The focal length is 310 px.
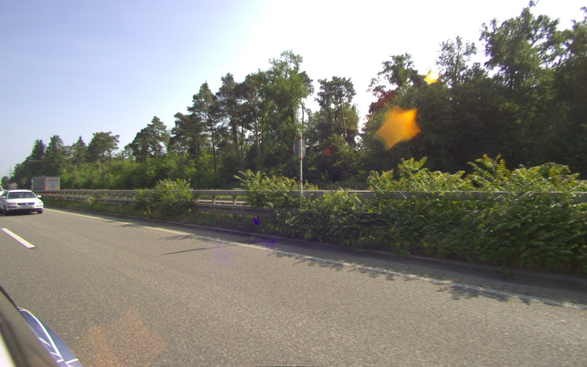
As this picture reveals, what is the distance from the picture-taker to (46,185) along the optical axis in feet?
203

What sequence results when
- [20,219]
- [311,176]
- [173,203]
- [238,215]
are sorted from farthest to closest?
[311,176]
[20,219]
[173,203]
[238,215]

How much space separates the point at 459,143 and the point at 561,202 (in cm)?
3355

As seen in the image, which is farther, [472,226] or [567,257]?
[472,226]

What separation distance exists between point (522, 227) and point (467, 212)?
44.7 inches

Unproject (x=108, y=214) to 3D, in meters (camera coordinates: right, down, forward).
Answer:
(-9.86, 1.72, 16.62)

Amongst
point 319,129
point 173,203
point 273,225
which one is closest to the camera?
point 273,225

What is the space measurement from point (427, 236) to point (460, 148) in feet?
113

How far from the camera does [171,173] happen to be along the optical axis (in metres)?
64.6

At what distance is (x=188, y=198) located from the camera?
12680mm

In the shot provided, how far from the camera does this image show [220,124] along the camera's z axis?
179ft

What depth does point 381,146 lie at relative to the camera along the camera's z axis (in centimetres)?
3703

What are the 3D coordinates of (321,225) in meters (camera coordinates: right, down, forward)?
(0.77, 1.02, 7.34)

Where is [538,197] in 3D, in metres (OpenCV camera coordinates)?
(4.36, 0.25, 5.32)

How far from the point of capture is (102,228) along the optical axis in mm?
11465

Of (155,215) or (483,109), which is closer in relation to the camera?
(155,215)

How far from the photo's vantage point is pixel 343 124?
64382mm

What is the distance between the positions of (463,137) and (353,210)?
105ft

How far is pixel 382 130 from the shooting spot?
3643 centimetres

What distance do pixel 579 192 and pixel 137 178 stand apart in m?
79.7

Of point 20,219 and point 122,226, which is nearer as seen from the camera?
point 122,226

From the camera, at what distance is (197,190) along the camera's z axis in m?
13.3

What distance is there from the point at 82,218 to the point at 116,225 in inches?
203
